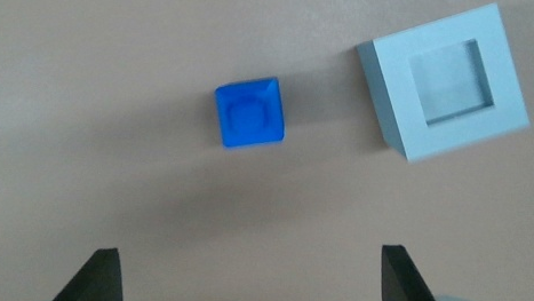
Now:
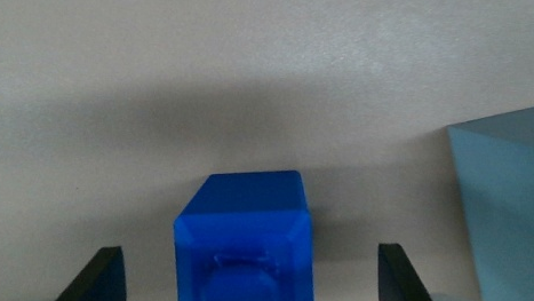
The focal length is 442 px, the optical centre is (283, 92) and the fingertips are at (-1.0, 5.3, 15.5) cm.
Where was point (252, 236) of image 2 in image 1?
[251, 93]
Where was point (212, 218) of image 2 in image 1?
[231, 85]
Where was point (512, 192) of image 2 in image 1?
[372, 68]
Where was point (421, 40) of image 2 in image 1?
out of view
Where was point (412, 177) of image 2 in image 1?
[339, 75]
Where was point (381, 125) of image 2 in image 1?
[319, 49]
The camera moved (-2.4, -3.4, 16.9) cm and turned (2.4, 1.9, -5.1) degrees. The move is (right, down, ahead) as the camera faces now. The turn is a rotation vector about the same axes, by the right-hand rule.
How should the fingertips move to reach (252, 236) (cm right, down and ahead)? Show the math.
In image 1: (251, 93)
Lens distortion: small
With the camera's turn undone = (251, 93) rotated by (-2.4, -1.9, 5.1) degrees = (235, 108)
Disparity in y = 108 - 236 = -128 px
Pixels from centre = 108 - 92 = 16 px
Depth = (focal length * move down - pixels from centre * move ahead) / disparity = (442 * (-3.4) - 16 * 16.9) / (-128) = (-1502.8 - 270.4) / (-128) = -1773.2 / (-128) = 13.9 cm
Right of the camera = (x - centre x) * depth / focal length = (252 - 283) * 13.9 / 442 = -1.0 cm
Down from the camera = (y - centre y) * depth / focal length = (236 - 92) * 13.9 / 442 = 4.5 cm
From the fingertips = (right, down, depth) - fingertips = (-1.0, 4.5, 13.9) - (-1.0, 5.3, 15.5) = (0.0, -0.8, -1.6) cm
Is that point where the fingertips would close? maybe
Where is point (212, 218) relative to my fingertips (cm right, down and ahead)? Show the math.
In image 1: (231, 85)
Lens distortion: small
With the camera's turn undone = (231, 85) rotated by (-2.4, -1.9, 5.1) degrees = (216, 98)
Disparity in y = 98 - 218 = -120 px
Pixels from centre = 98 - 92 = 6 px
Depth = (focal length * move down - pixels from centre * move ahead) / disparity = (442 * (-3.4) - 6 * 16.9) / (-120) = (-1502.8 - 101.4) / (-120) = -1604.2 / (-120) = 13.4 cm
Right of the camera = (x - centre x) * depth / focal length = (212 - 283) * 13.4 / 442 = -2.2 cm
Down from the camera = (y - centre y) * depth / focal length = (218 - 92) * 13.4 / 442 = 3.8 cm
From the fingertips = (right, down, depth) - fingertips = (-2.2, 3.8, 13.4) - (-1.0, 5.3, 15.5) = (-1.2, -1.5, -2.1) cm
Is that point where the fingertips would close? no
